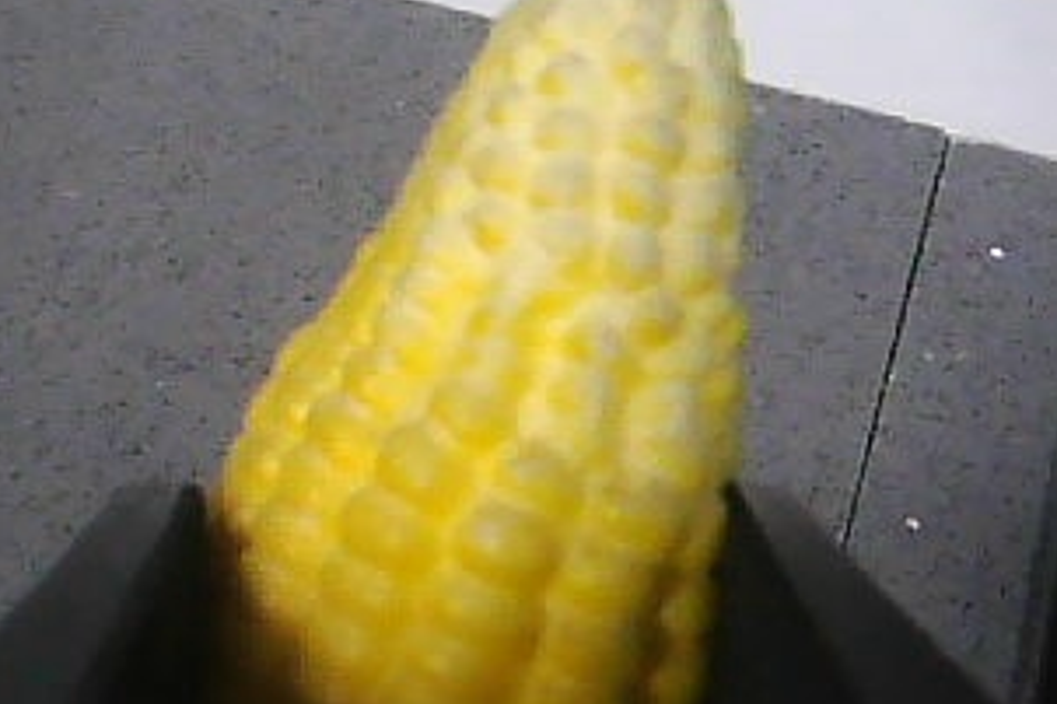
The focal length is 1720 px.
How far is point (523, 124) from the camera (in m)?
0.11
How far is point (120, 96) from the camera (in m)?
0.65
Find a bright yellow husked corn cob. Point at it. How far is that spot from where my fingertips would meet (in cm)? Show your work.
Where the fingertips would meet: pixel (468, 611), depth ≈ 12.0 cm
Bright yellow husked corn cob: pixel (467, 513), depth ≈ 10.5 cm
Ahead = object depth - fingertip depth = 10.5 - 12.0 = -1.5 cm
Right of the fingertips ≈ 0.0 cm
Down from the fingertips ≈ -1.0 cm
Straight-line distance = sqrt(ahead^2 + right^2 + down^2) = sqrt((-1.5)^2 + 0.0^2 + (-1.0)^2) = 1.8 cm
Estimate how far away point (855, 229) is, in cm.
60.2
